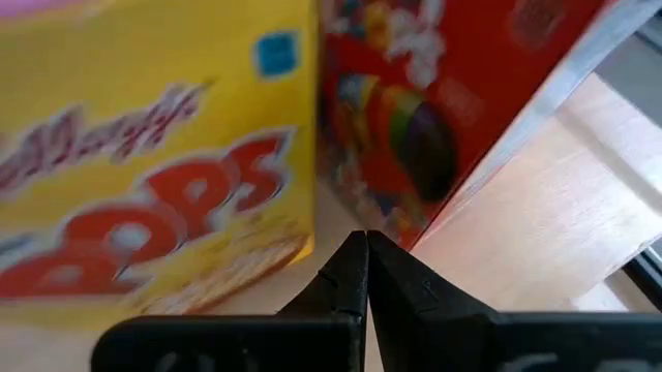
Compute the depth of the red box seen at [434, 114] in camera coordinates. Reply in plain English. Seen from the camera, the red box seen at [434, 114] lies at a depth of 85 mm.
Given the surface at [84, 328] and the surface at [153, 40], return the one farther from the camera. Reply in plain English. Between the surface at [153, 40] and the surface at [84, 328], the one that lies farther from the camera is the surface at [84, 328].
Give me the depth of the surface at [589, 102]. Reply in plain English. The distance from the camera to the surface at [589, 102] is 199 mm.
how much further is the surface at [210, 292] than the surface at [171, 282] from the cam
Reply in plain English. With the surface at [171, 282] set to zero depth, the surface at [210, 292] sits at 24 mm.
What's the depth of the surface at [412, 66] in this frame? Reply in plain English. The camera's distance to the surface at [412, 66] comes out to 83 mm.
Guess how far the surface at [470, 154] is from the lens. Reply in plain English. The surface at [470, 154] sits 83 mm from the camera.
